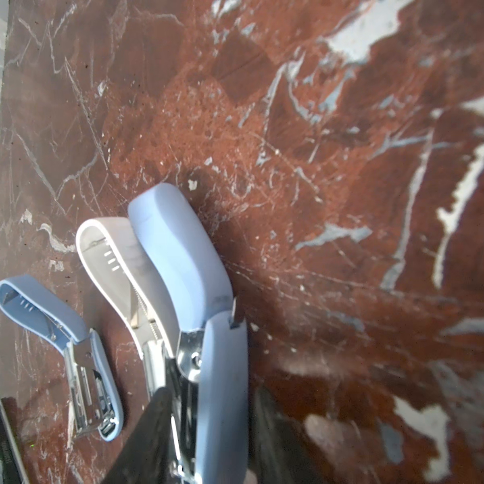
Input: Compute the depth of the blue stapler at pixel x=32, y=306 in camera coordinates.
Output: The depth is 17.8 centimetres.
Input: Which way should the end effector shift to line up with the blue stapler at pixel x=32, y=306, left or right?
Output: Confirmed: left.
